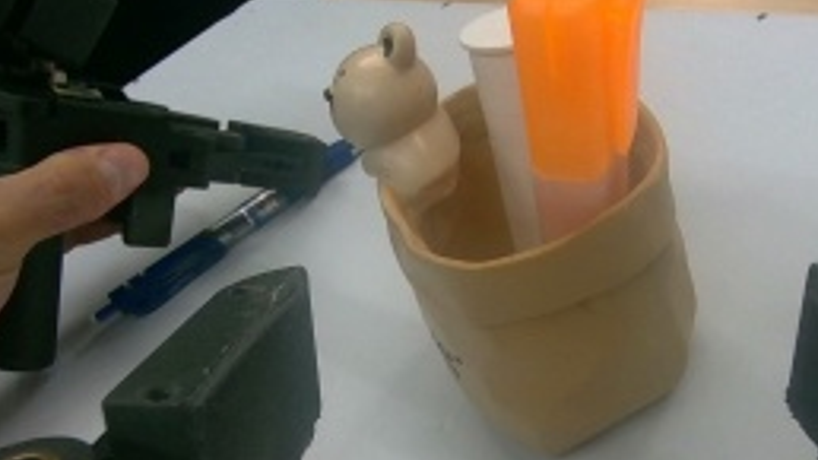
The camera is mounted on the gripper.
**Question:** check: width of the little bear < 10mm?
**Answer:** No

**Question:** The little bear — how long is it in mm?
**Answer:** About 38mm

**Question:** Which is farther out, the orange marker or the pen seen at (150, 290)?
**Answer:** The pen

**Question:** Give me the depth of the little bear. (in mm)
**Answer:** About 160mm

